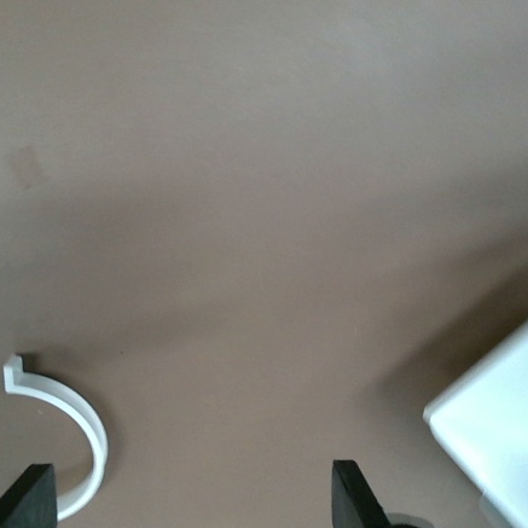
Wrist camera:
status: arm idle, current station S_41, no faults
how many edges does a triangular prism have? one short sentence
A triangular prism has nine edges.

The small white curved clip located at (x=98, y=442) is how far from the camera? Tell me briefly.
Depth: 0.435 m.

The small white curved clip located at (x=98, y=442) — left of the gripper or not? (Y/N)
Y

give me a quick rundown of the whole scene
A plain beige-brown surface fills most of the view, with soft shadows across it. A white curved piece lies at the lower left and part of a white, straight-edged object shows at the right. Two dark gripper fingers poke in from the bottom.

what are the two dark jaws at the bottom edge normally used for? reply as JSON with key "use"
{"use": "gripping and holding objects"}

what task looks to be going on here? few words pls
Possibly reaching for a white curved piece

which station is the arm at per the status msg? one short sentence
The arm is at station S_41.

